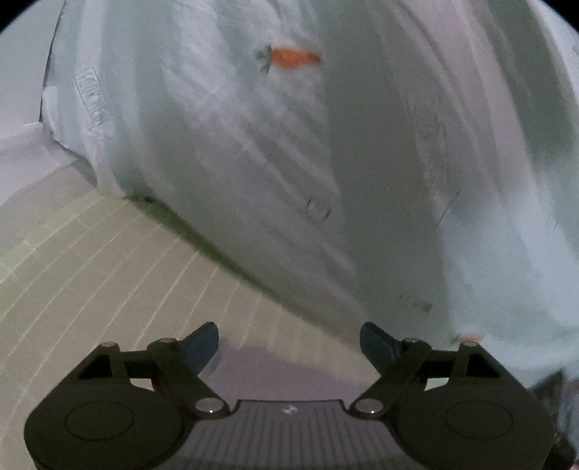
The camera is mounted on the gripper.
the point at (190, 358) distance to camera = 9.6 cm.
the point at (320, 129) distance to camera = 25.1 cm.
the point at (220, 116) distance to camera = 27.4 cm.
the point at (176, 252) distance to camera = 36.1 cm.
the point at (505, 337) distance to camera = 33.5 cm.
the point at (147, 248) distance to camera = 33.3 cm.
